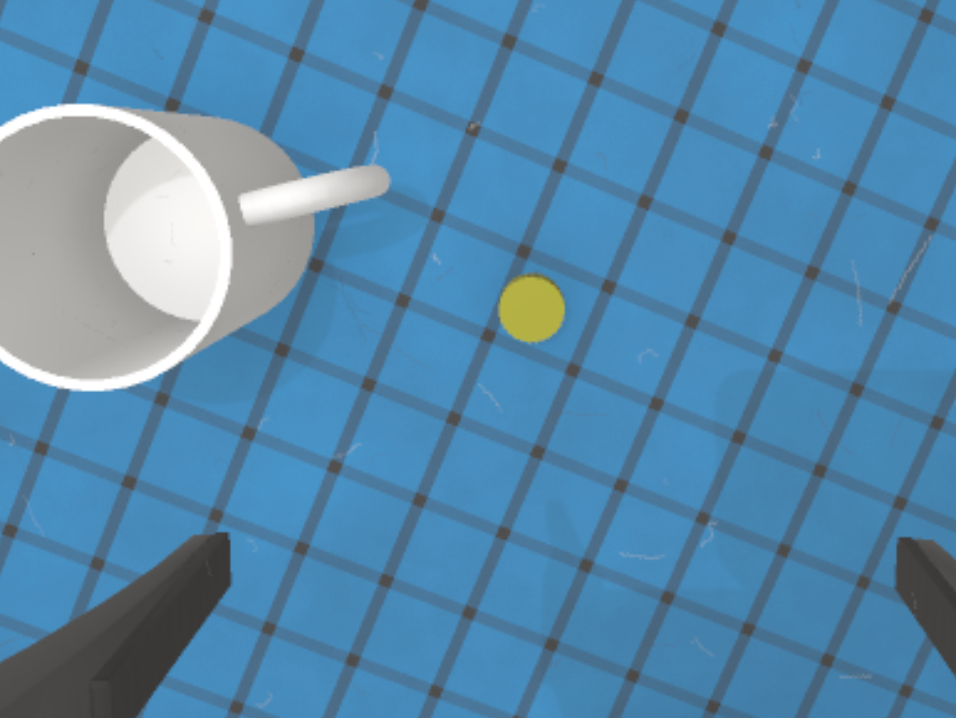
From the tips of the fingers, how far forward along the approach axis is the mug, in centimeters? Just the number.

25.3

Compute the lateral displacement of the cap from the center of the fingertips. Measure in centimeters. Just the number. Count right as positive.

-1.3

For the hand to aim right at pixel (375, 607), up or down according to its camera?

down

